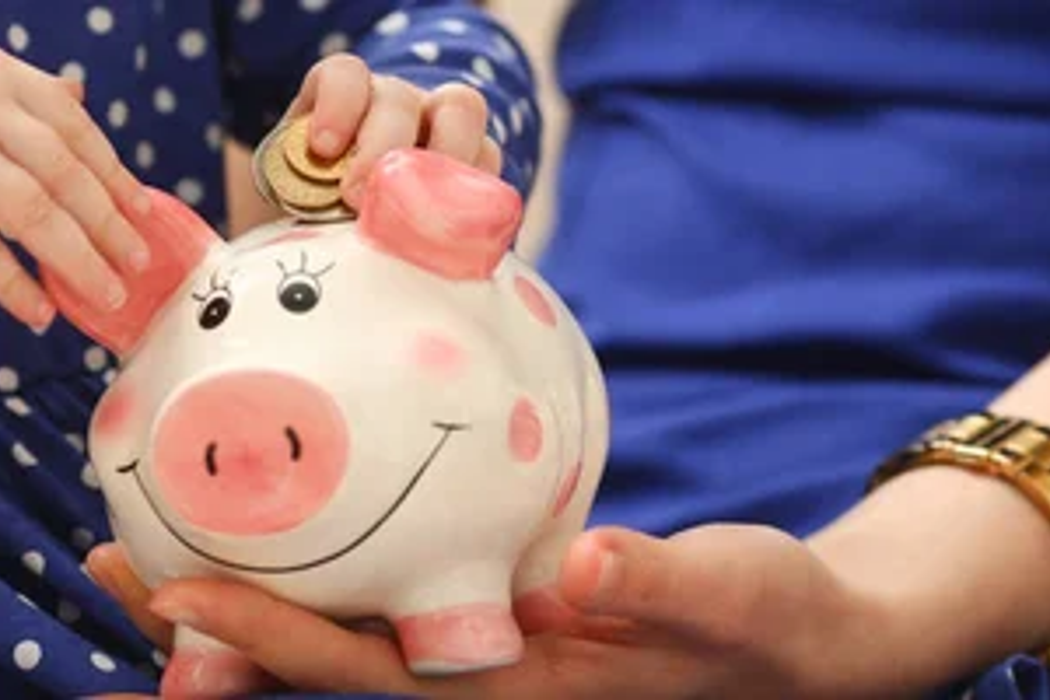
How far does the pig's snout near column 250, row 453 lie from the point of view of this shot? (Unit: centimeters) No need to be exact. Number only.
75
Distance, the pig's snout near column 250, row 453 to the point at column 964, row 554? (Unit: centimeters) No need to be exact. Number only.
25
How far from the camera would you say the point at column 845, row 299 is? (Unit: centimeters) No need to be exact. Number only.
110
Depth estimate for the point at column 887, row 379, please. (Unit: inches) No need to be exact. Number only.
43
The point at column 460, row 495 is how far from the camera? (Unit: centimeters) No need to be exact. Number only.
76
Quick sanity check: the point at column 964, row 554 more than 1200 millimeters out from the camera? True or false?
false
